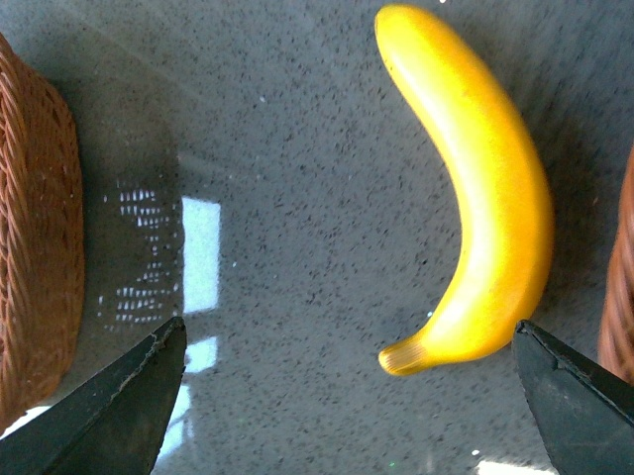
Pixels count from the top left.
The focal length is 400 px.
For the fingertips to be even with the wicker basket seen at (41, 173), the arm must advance 6 inches.
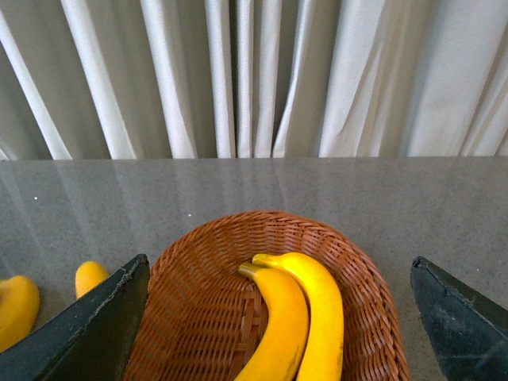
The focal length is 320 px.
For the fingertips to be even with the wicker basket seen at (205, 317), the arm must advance 6 inches.
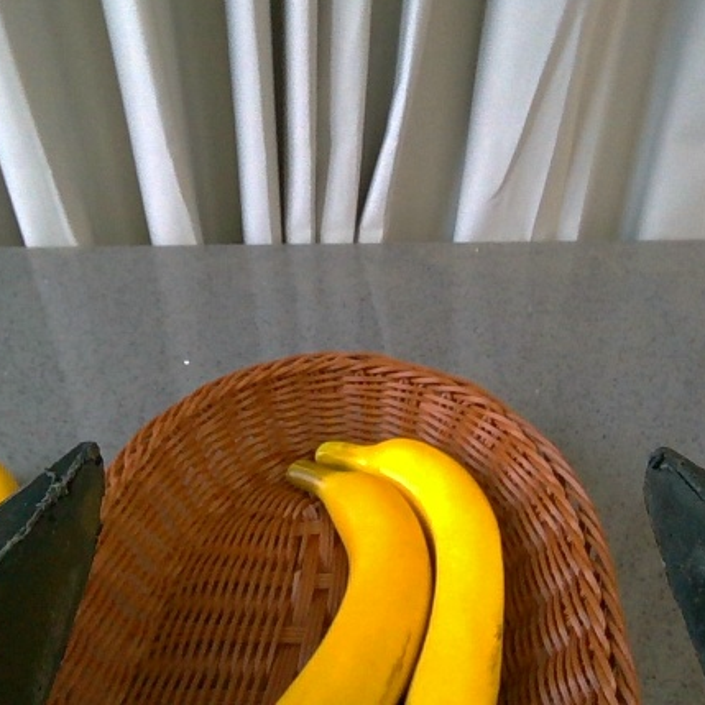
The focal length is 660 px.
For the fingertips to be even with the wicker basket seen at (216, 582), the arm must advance 6 inches.
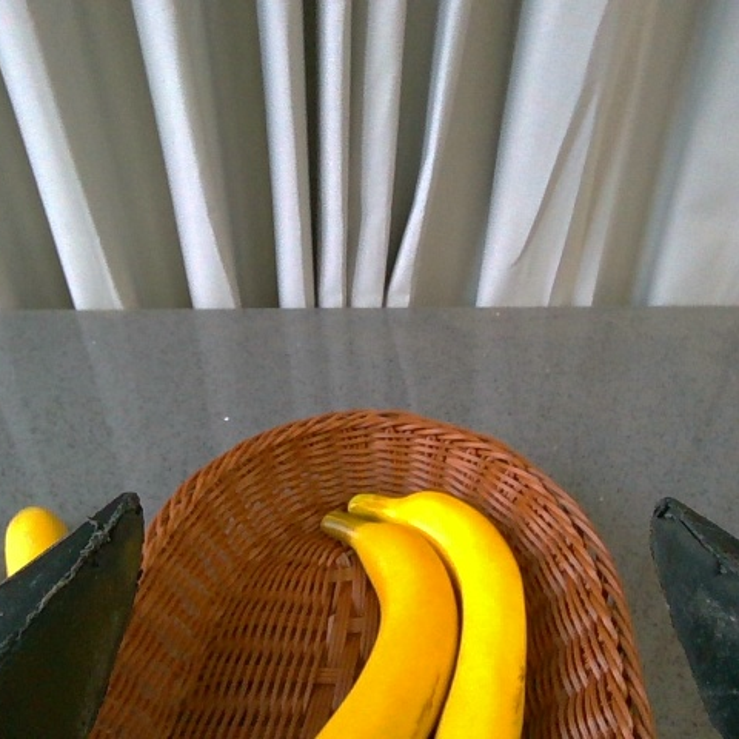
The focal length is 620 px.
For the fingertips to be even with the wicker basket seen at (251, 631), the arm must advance 5 inches.
